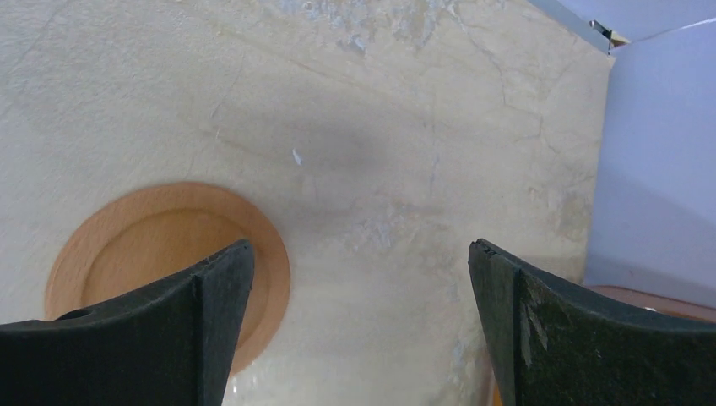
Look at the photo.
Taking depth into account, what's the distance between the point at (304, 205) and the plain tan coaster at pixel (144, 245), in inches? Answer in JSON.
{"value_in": 2.8}
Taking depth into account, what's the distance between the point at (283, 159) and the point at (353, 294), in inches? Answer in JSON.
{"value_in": 3.2}
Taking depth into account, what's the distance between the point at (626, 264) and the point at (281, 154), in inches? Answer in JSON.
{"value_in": 13.7}
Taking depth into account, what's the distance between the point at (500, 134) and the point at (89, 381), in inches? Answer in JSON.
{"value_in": 10.1}
